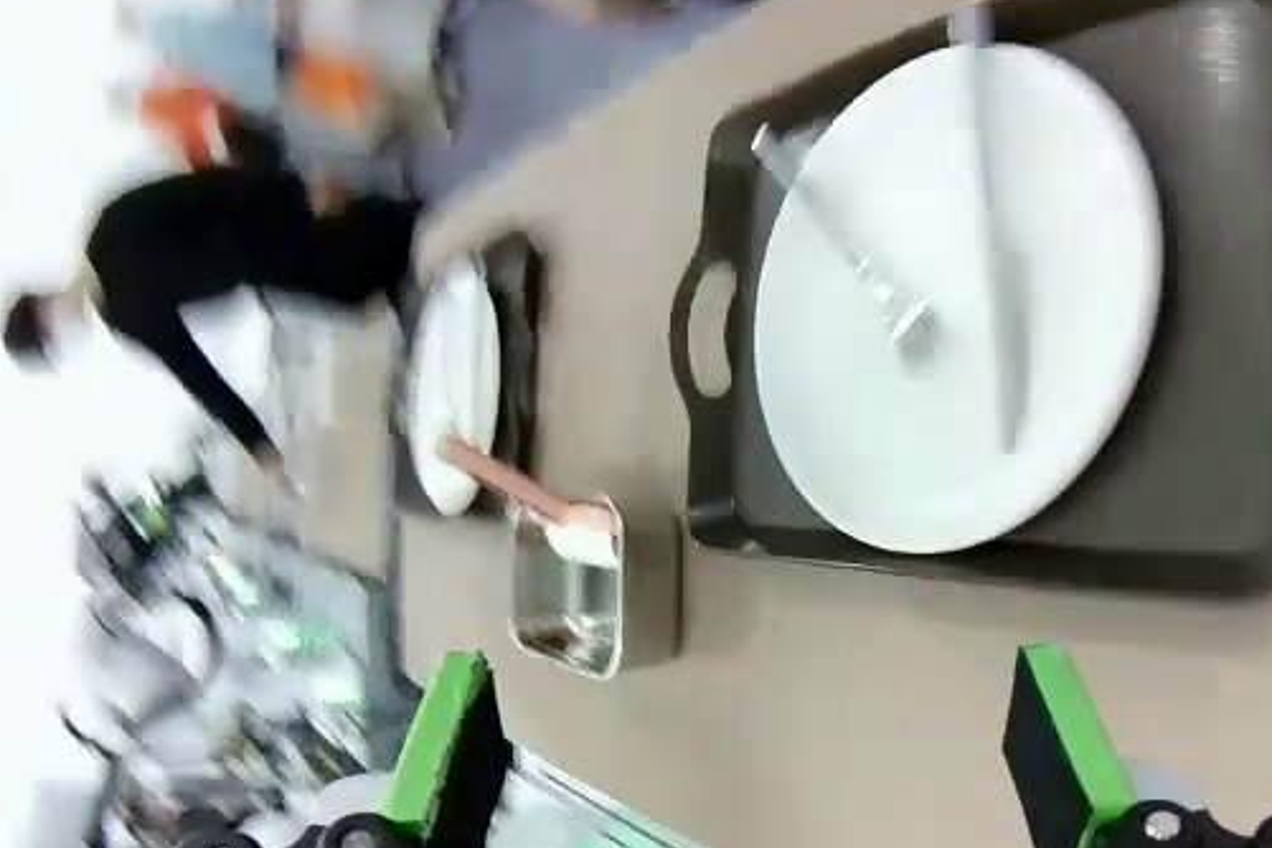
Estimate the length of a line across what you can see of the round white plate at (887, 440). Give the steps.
Real size ≈ 25.7 cm
Opposite edges: (889, 549), (1025, 49)
Size in pixels = √((1025 - 889)² + (549 - 49)²) = 518 px
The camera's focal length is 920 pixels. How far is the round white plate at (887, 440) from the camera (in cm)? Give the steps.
Distance from the camera = focal length × real size / size in pixels = 920 × 25.7 / 518 = 45.6 cm
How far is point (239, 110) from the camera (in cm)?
357.3
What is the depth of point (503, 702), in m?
0.875
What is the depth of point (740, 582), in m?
0.591
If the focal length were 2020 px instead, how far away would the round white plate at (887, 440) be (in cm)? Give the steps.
Distance from the camera = focal length × real size / size in pixels = 2020 × 25.7 / 518 = 100.2 cm
